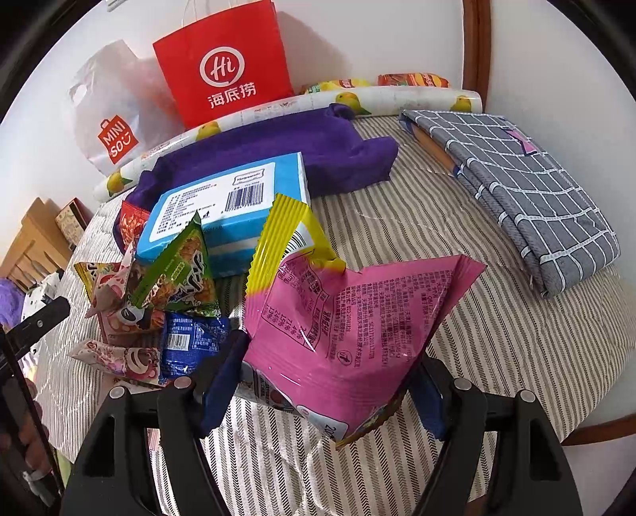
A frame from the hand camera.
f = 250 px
d(the small blue packet @ (191, 341), the green packet @ (183, 274))	49 mm.
depth reading for the red packet @ (131, 222)	206 mm.
the blue box @ (235, 206) observed depth	167 mm.
